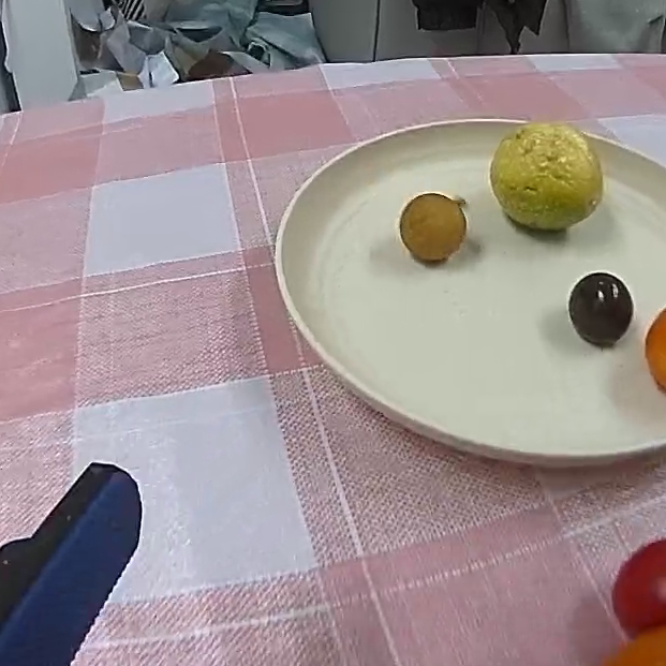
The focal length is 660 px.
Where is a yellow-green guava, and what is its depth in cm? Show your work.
Location: (544, 176)
Edges: (489, 178), (603, 178)
Apparent size = 603 - 489 = 114 px
Actual size ≈ 4.8 cm
Distance = focal length × actual size / apparent size = 660 × 4.8 / 114 = 27.8 cm
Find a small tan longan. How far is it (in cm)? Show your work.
Location: (433, 227)
Edges: (428, 192), (438, 264)
Apparent size = √((438 - 428)² + (264 - 192)²) = 73 px
Actual size ≈ 2.9 cm
Distance = focal length × actual size / apparent size = 660 × 2.9 / 73 = 26.2 cm
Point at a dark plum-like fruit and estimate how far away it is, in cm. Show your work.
Location: (598, 309)
Edges: (571, 289), (629, 328)
Apparent size = √((629 - 571)² + (328 - 289)²) = 70 px
Actual size ≈ 2.6 cm
Distance = focal length × actual size / apparent size = 660 × 2.6 / 70 = 24.5 cm
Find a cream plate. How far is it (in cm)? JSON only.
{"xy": [323, 272], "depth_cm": 25.9}
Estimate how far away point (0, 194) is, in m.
0.309
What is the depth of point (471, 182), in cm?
31.3
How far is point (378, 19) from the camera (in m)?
0.925
